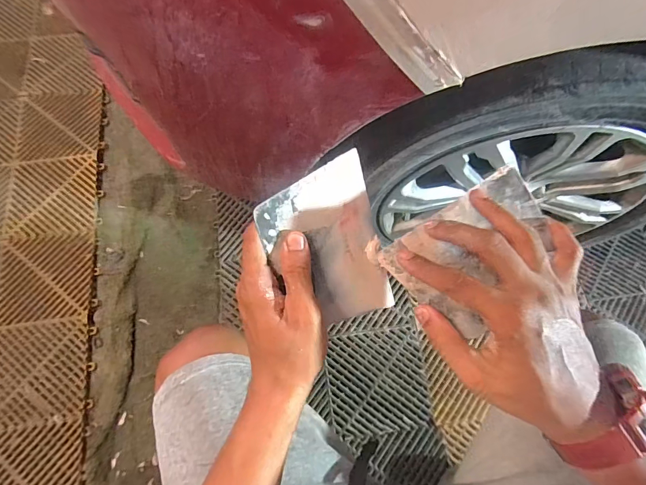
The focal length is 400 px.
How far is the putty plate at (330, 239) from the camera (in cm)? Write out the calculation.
Edges: (304, 176), (346, 319)
Physical size: about 12.6 cm
Apparent size = sqrt((346 - 304)^2 + (319 - 176)^2) = 149 px
Depth = focal length * physical size / apparent size = 400 * 12.6 / 149 = 33.8 cm
